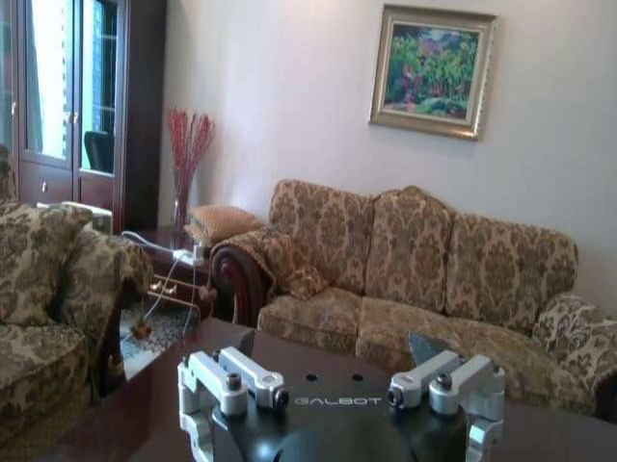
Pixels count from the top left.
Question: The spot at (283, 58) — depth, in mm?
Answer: 2526

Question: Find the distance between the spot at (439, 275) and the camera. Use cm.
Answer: 209.5

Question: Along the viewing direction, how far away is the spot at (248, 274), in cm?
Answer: 174.0

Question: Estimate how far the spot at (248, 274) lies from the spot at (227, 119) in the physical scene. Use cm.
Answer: 133.9

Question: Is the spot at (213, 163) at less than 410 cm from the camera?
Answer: Yes.

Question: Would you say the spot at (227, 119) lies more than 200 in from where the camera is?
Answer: No.

